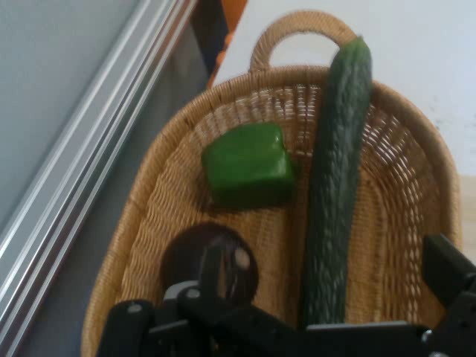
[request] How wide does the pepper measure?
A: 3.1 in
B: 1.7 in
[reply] A
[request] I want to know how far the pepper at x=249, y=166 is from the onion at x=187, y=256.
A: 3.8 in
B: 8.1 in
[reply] A
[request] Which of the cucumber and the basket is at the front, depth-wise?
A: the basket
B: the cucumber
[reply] B
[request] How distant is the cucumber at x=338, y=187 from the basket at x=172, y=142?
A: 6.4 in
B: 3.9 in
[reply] A
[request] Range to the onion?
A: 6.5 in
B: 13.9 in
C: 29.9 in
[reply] B
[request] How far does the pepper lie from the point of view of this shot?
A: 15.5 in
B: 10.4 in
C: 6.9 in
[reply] A
